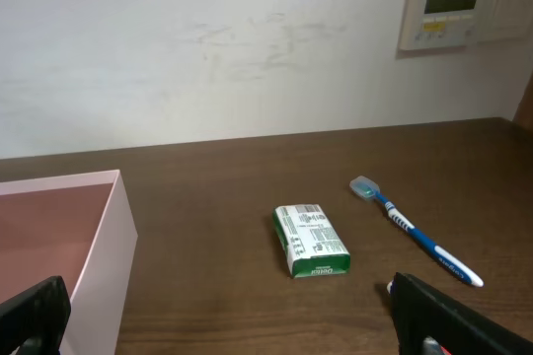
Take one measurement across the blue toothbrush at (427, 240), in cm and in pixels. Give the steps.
Actual size ≈ 18.8 cm
Edges: (354, 179), (482, 286)
Size in the image = √((482 − 354)² + (286 − 179)²) = 167 px
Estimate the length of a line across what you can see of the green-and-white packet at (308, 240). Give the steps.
Actual size ≈ 5.7 cm
Edges: (283, 249), (335, 232)
Size in the image = √((335 − 283)² + (249 − 232)²) = 55 px
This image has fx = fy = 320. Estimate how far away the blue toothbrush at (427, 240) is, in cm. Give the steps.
Distance = focal length × actual size ÷ size in the image = 320 × 18.8 ÷ 167 = 36.0 cm
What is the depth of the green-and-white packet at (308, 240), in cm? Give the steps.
Distance = focal length × actual size ÷ size in the image = 320 × 5.7 ÷ 55 = 33.2 cm
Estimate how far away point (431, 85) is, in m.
0.599
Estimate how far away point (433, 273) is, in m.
0.306
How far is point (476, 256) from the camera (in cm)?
31.9
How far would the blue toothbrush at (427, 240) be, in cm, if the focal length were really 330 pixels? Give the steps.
Distance = focal length × actual size ÷ size in the image = 330 × 18.8 ÷ 167 = 37.1 cm
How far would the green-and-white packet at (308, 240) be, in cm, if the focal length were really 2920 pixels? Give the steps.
Distance = focal length × actual size ÷ size in the image = 2920 × 5.7 ÷ 55 = 302.6 cm
